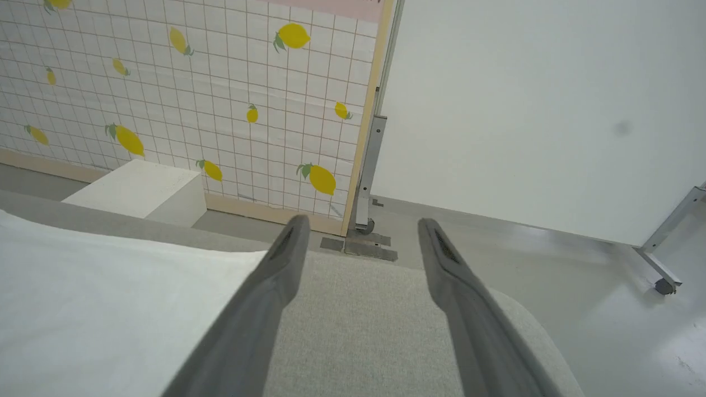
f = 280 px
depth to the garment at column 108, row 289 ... 0.249 m.
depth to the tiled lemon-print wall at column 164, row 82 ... 0.707 m.
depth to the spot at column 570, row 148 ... 0.866 m.
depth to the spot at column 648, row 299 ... 0.922 m.
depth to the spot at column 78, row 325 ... 0.216 m.
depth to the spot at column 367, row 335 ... 0.266 m.
